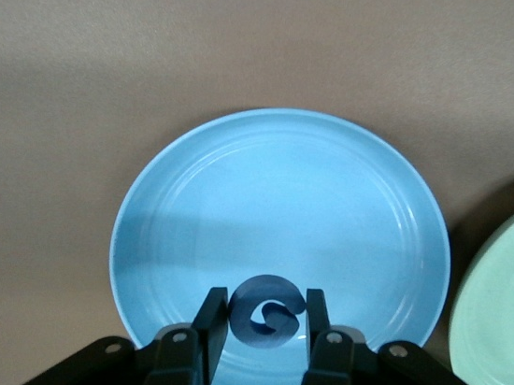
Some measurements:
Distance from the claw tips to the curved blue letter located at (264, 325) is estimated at 0.9 centimetres.
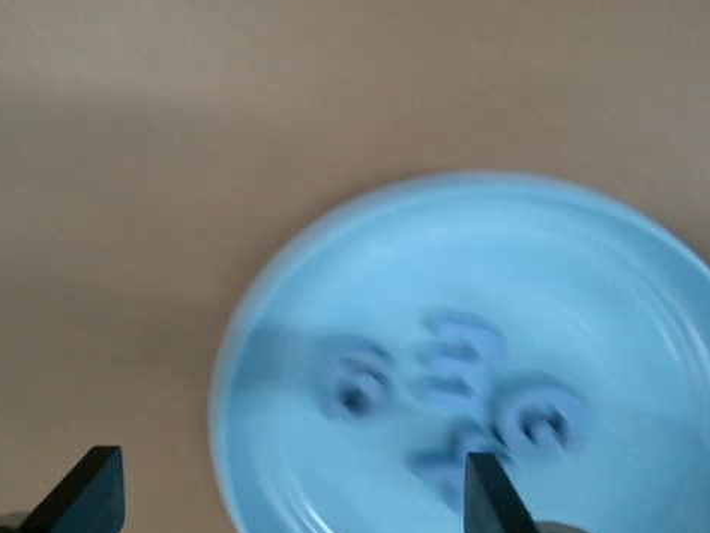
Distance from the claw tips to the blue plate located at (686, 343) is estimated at 16.1 centimetres.
